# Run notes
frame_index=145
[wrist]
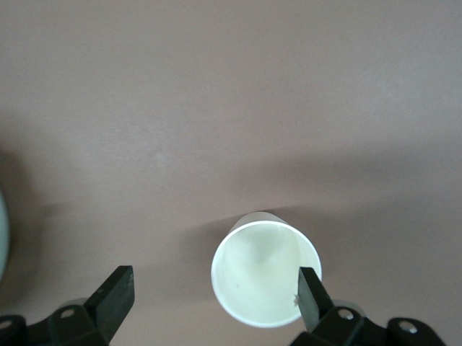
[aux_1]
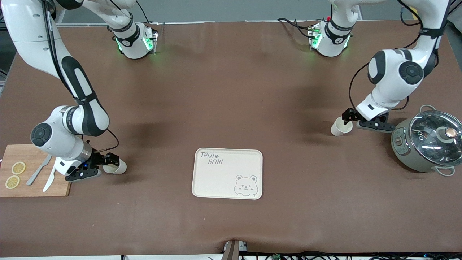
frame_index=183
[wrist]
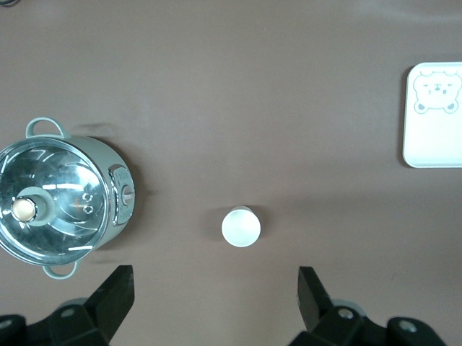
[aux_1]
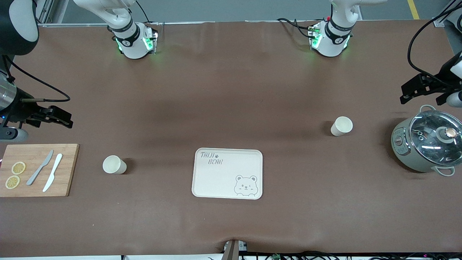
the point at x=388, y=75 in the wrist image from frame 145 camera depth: 26.0 centimeters
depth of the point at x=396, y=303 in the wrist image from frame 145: 27.5 centimeters
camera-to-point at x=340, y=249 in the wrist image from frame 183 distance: 64.1 centimeters
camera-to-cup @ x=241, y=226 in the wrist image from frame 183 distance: 54.8 centimeters
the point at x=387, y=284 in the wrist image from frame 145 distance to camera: 27.4 centimeters
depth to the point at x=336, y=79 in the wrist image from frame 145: 26.2 centimeters
